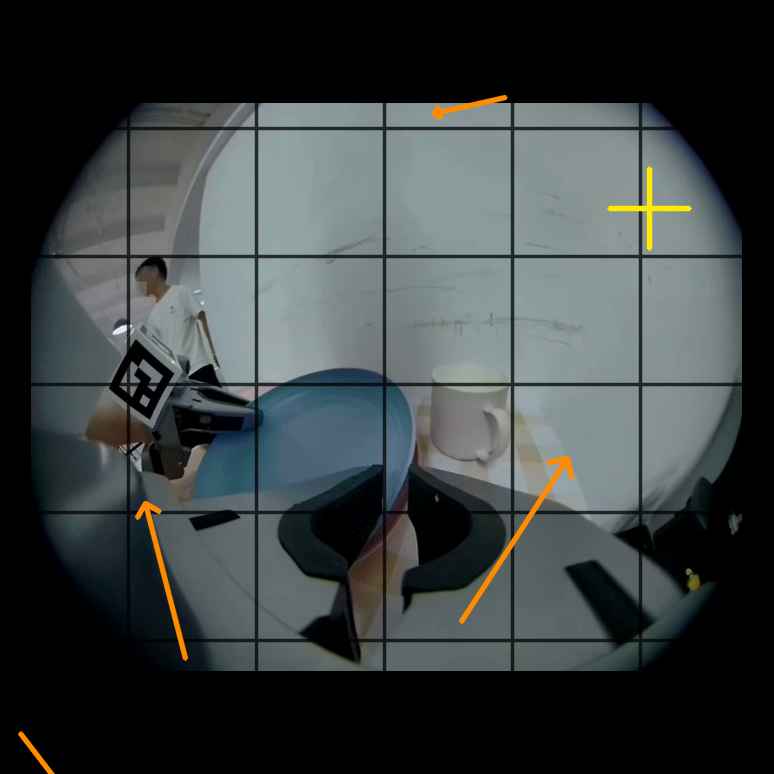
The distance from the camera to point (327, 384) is 22 cm.
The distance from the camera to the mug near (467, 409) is 14 cm.
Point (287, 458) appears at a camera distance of 16 cm.
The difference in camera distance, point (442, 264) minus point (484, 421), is 7 cm.
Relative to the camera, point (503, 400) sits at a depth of 14 cm.
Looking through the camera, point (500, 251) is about 17 cm away.
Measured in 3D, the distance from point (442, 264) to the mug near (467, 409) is 21 cm.
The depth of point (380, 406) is 18 cm.
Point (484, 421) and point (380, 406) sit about 11 cm from each other.
